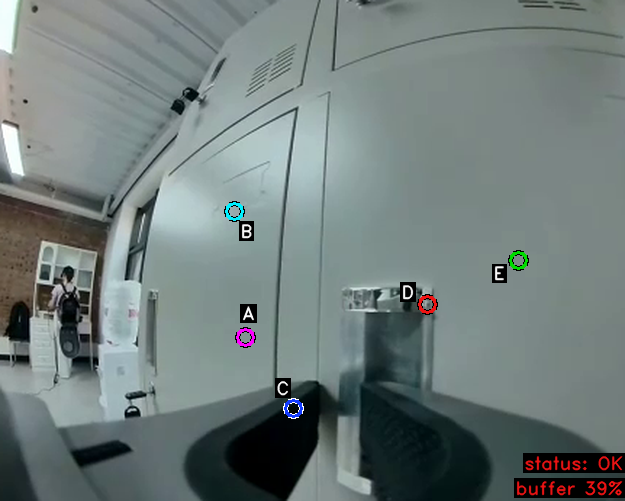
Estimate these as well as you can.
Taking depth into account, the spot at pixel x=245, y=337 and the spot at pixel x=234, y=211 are 97 mm apart.
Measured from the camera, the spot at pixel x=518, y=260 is 64 mm away.
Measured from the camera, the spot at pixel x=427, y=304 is 80 mm away.
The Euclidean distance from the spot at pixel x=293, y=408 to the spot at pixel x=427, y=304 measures 72 mm.
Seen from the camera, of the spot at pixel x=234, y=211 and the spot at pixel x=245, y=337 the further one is the spot at pixel x=234, y=211.
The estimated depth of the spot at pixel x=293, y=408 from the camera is 79 mm.
